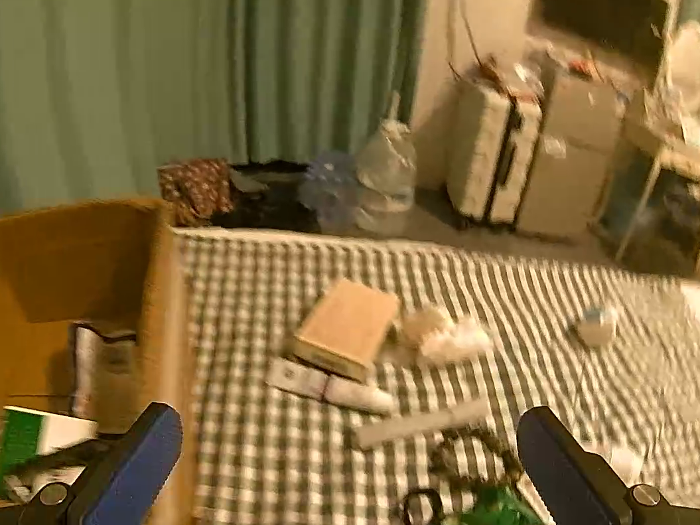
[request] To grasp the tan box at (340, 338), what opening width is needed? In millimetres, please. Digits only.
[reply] 74
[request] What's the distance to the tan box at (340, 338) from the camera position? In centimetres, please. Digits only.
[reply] 36.7
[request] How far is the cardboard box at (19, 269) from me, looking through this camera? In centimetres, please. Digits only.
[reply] 31.5
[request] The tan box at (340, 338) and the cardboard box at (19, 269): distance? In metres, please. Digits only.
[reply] 0.338
